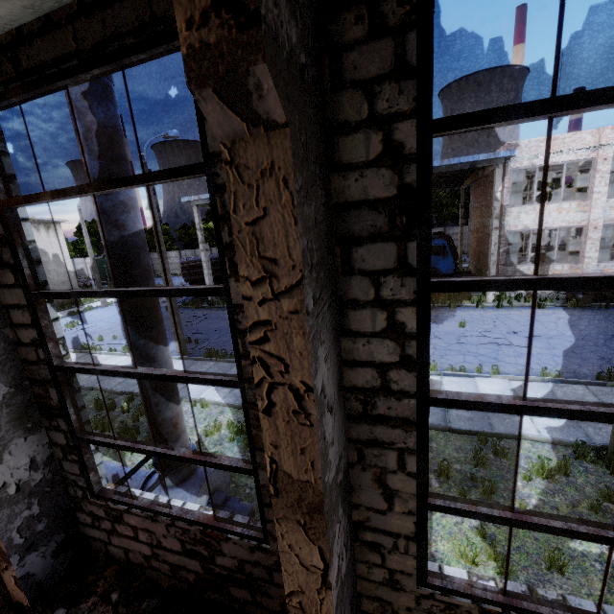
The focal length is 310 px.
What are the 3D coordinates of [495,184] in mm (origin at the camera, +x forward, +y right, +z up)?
(16938, 10401, 6749)

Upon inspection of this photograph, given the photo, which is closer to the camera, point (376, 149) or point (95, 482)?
point (376, 149)

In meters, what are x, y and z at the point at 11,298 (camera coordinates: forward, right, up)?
(3.84, -3.70, 0.10)

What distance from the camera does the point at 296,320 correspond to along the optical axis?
1.78 metres

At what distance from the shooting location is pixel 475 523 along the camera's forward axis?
5469 millimetres

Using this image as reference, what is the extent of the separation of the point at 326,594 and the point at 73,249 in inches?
3083

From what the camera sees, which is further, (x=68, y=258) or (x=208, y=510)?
(x=68, y=258)

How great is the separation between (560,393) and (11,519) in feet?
40.5

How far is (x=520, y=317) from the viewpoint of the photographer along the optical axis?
51.2 ft

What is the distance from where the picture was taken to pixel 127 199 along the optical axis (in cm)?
436

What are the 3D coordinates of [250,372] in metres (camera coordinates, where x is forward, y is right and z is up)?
(2.98, -0.55, -0.64)

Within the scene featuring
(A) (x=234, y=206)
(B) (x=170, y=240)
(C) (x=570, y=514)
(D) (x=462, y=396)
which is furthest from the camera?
(B) (x=170, y=240)

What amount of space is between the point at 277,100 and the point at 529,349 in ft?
45.8

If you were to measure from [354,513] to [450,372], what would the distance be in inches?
341

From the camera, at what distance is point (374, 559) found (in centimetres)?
312

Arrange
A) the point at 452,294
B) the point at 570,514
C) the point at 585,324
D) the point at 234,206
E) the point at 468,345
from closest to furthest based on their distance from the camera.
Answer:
the point at 234,206, the point at 570,514, the point at 468,345, the point at 585,324, the point at 452,294

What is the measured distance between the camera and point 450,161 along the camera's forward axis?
1677 centimetres

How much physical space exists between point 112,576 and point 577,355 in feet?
47.5

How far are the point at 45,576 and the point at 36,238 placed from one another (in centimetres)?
3260

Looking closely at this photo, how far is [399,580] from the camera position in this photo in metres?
3.09

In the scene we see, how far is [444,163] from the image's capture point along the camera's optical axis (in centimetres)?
1686

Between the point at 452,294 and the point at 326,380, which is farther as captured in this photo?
the point at 452,294

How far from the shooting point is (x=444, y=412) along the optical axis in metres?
8.55
